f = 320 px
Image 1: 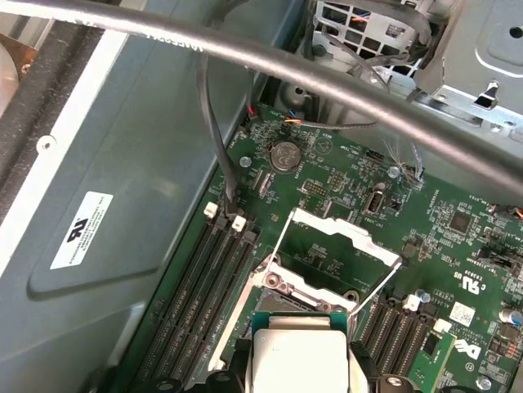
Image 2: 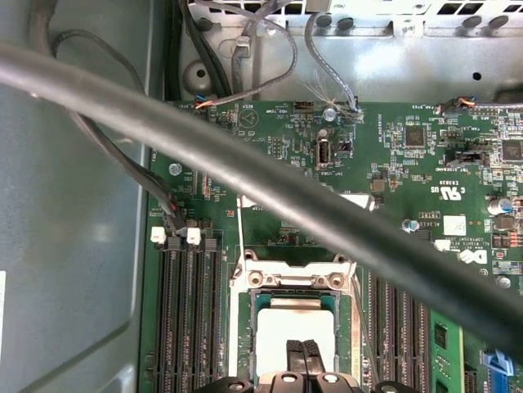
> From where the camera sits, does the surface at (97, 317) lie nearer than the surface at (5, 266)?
nope
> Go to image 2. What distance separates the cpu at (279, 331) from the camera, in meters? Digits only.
0.178
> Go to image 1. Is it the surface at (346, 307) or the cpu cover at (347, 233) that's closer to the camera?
cpu cover at (347, 233)
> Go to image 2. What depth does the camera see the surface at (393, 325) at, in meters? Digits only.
0.182
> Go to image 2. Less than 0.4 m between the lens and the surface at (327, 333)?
yep
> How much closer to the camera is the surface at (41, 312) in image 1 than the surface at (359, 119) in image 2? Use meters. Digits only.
0.081
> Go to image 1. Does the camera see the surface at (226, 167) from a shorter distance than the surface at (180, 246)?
yep
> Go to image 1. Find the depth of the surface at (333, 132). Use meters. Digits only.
0.235
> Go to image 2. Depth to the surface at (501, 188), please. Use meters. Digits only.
0.190
